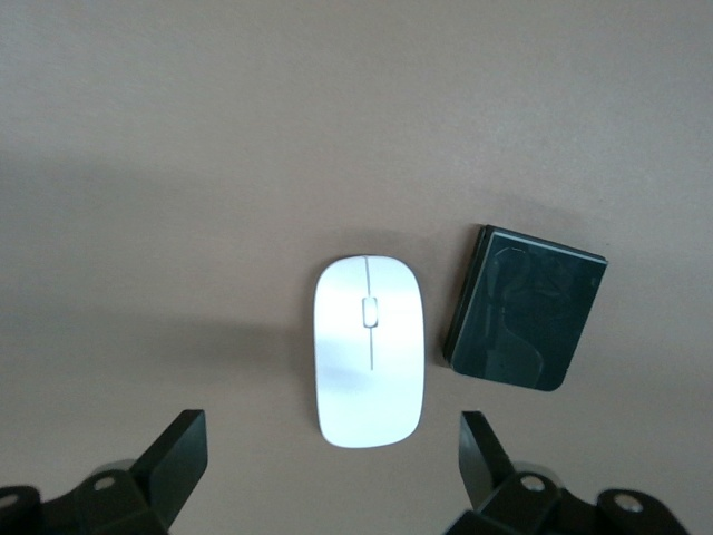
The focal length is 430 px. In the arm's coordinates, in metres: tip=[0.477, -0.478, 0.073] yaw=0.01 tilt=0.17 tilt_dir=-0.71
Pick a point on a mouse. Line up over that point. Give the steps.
Mouse: pixel (370, 362)
Spot straight below the gripper: (326, 377)
Gap right in the image ≈ 0.022 m
Gap up in the image ≈ 0.008 m
Image right, in the arm's axes = (cos(yaw), sin(yaw)) = (cos(0.01), sin(0.01)) = (1.000, 0.010)
Image up, in the arm's axes = (-sin(yaw), cos(yaw)) = (-0.010, 1.000)
Move = gap right × image right + gap up × image up = 0.022 × (1.000, 0.010) + 0.008 × (-0.010, 1.000) = (0.022, 0.008) m
Target = tip + move = (0.477, -0.478) + (0.022, 0.008) = (0.499, -0.470) m
Distance to move = √(0.022² + 0.008²) = 0.023 m
Lined up already (within 0.02 m)? 0.023 ≥ 0.02, so no
